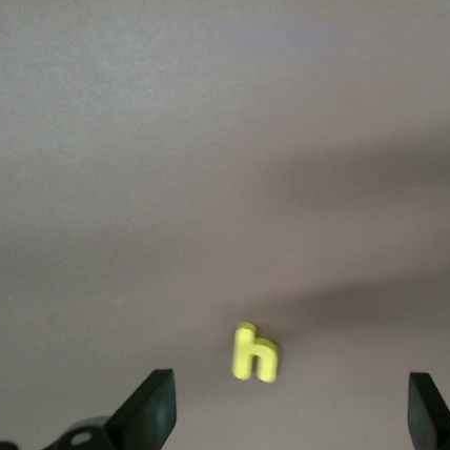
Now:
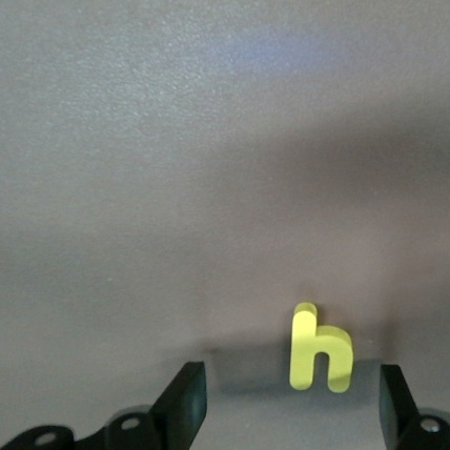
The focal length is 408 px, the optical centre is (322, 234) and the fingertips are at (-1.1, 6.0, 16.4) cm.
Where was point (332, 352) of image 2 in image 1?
[263, 356]
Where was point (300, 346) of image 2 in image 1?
[240, 350]
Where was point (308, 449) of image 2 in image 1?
[243, 426]
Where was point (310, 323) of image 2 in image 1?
[248, 336]
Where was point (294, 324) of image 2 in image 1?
[236, 335]
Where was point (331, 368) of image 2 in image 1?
[263, 366]
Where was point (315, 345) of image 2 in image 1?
[252, 350]
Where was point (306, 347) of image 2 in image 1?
[245, 351]
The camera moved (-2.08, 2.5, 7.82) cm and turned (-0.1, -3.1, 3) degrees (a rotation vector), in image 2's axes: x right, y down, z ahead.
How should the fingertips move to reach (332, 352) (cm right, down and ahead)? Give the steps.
In image 1: (263, 356)
Lens distortion: small
Corrected for the turn = (263, 356) rotated by (0.1, 3.1, -3) degrees = (292, 357)
Disparity in x = 292 - 332 = -40 px
Pixels from centre = 292 - 322 = -30 px
Depth = (focal length * move right - pixels from centre * move ahead) / disparity = (408 * (-2.08) - (-30) * 7.82) / (-40) = (-848.64 - (-234.6)) / (-40) = -614.04 / (-40) = 15.4 cm
Right of the camera = (x - centre x) * depth / focal length = (332 - 322) * 15.4 / 408 = 0.4 cm
Down from the camera = (y - centre y) * depth / focal length = (352 - 234) * 15.4 / 408 = 4.5 cm
From the fingertips = (right, down, depth) - fingertips = (0.4, 4.5, 15.4) - (-1.1, 6.0, 16.4) = (1.5, -1.5, -1.0) cm
Would the fingertips close on that exact spot? maybe
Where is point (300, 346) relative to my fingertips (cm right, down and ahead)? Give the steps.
In image 1: (240, 350)
Lens distortion: small
Corrected for the turn = (240, 350) rotated by (0.1, 3.1, -3) degrees = (269, 352)
Disparity in x = 269 - 300 = -31 px
Pixels from centre = 269 - 322 = -53 px
Depth = (focal length * move right - pixels from centre * move ahead) / disparity = (408 * (-2.08) - (-53) * 7.82) / (-31) = (-848.64 - (-414.46)) / (-31) = -434.18 / (-31) = 14.0 cm
Right of the camera = (x - centre x) * depth / focal length = (300 - 322) * 14.0 / 408 = -0.8 cm
Down from the camera = (y - centre y) * depth / focal length = (346 - 234) * 14.0 / 408 = 3.8 cm
From the fingertips = (right, down, depth) - fingertips = (-0.8, 3.8, 14.0) - (-1.1, 6.0, 16.4) = (0.3, -2.2, -2.4) cm
Would the fingertips close on that exact spot? no
